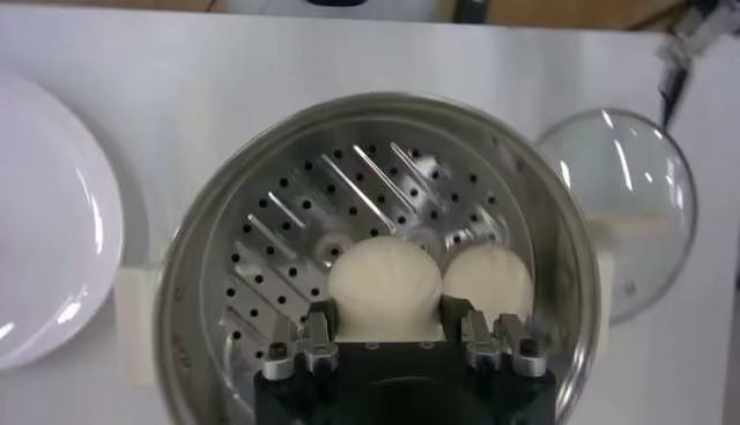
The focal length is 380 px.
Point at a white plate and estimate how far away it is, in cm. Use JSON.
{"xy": [60, 201], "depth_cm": 39.6}
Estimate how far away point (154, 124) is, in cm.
41.1
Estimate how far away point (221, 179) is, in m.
0.22
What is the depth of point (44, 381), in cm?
42.1
